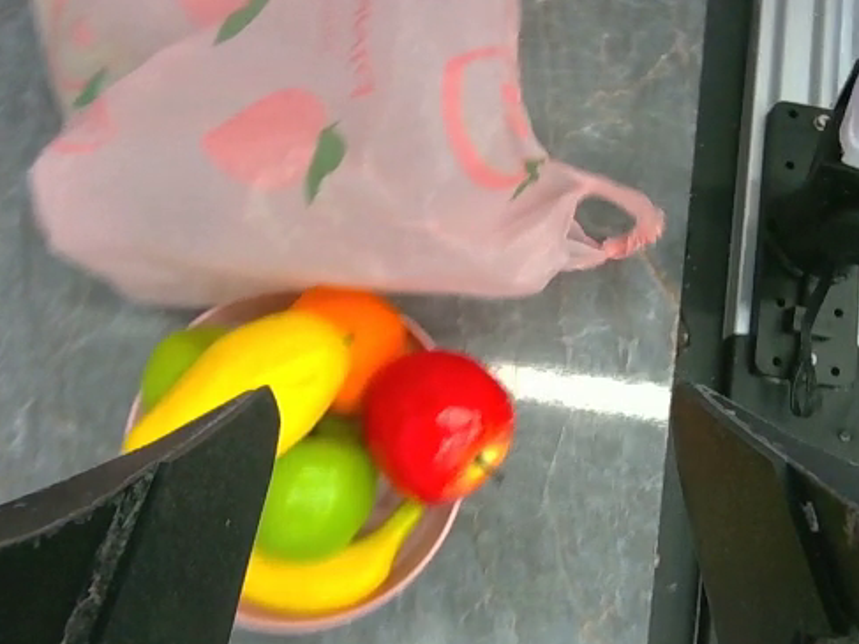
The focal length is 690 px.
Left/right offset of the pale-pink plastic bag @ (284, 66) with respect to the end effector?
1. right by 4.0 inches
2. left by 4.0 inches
2.
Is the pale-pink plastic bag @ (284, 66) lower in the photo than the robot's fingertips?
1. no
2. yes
1.
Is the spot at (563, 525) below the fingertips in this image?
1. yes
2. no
1.
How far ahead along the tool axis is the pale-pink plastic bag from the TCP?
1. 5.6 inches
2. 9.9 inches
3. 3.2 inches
2.
